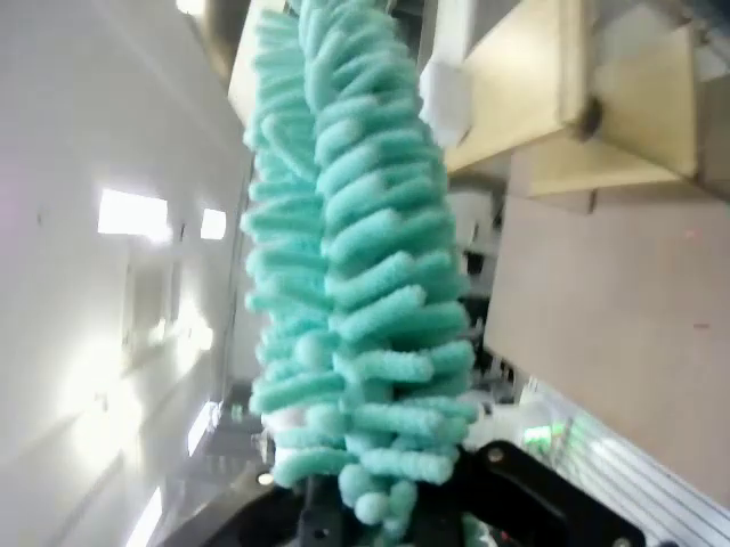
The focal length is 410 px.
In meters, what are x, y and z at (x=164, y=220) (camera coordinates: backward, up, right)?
(-2.992, 0.499, -1.613)

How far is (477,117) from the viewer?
1.754 feet

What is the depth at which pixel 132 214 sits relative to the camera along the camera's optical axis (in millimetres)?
2414

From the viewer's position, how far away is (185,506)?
305.2 centimetres

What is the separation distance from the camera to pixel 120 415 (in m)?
2.373

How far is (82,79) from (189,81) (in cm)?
156.9

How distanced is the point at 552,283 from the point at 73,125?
210.2 centimetres

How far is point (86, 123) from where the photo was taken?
1.627 metres

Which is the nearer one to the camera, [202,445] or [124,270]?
[124,270]

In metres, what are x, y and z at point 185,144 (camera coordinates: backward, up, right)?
(-3.138, 1.187, -1.545)

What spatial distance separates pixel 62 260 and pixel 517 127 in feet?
6.816

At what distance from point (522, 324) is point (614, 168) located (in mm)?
567

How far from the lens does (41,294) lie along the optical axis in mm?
1481

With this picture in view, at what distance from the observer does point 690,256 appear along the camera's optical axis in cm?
47.8

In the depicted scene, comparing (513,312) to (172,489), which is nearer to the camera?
(513,312)

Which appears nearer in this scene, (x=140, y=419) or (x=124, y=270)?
(x=124, y=270)

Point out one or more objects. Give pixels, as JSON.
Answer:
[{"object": "soft teal duster", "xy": [353, 285]}]

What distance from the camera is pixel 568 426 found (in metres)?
0.909
